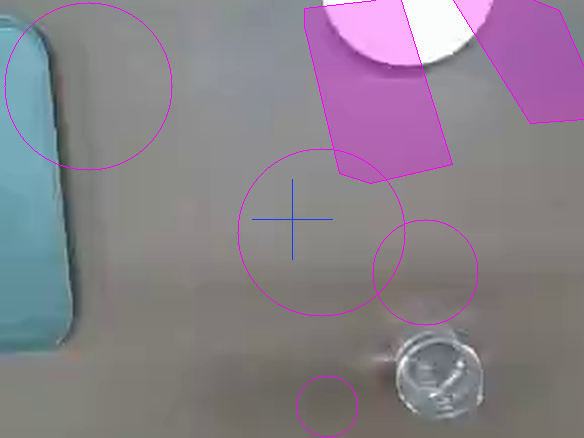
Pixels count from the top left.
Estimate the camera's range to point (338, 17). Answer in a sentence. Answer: The camera is 538 mm from point (338, 17).
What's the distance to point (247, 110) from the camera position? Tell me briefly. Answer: 583 mm from the camera.
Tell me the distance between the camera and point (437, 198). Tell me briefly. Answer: 588 mm from the camera.
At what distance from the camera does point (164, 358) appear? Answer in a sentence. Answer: I'd say 607 mm.
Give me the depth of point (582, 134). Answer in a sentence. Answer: It's 580 mm away.
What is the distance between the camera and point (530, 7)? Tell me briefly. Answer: Maybe 570 mm.
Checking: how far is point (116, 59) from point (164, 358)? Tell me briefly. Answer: About 229 mm apart.
